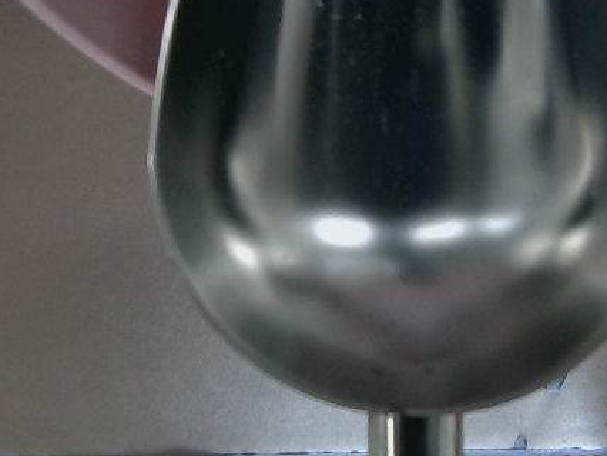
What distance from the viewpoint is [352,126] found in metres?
0.094

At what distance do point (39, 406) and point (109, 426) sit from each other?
0.040m

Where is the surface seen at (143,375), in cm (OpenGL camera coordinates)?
(-8.5, -7.8, -36.5)

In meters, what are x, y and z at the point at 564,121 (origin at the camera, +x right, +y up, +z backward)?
(0.038, 0.015, -0.092)

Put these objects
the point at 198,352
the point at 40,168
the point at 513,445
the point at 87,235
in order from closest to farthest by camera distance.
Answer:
the point at 40,168
the point at 87,235
the point at 198,352
the point at 513,445

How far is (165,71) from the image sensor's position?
0.367 ft

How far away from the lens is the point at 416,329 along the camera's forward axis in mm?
96

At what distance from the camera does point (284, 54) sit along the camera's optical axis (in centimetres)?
9.6

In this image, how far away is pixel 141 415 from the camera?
0.390 m

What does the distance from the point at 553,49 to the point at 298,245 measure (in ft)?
0.153

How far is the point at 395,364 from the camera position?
99 mm

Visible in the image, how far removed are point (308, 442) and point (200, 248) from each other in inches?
13.28

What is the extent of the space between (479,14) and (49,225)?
24.4 cm

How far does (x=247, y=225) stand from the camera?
102 mm

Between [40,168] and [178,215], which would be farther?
[40,168]

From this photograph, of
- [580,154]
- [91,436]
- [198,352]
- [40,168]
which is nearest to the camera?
[580,154]

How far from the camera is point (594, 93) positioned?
93mm

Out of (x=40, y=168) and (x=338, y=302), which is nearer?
(x=338, y=302)

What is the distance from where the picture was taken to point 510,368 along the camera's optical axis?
0.099 metres

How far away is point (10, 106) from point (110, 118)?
3.5cm

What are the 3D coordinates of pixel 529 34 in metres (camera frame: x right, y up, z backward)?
(0.032, 0.027, -0.090)
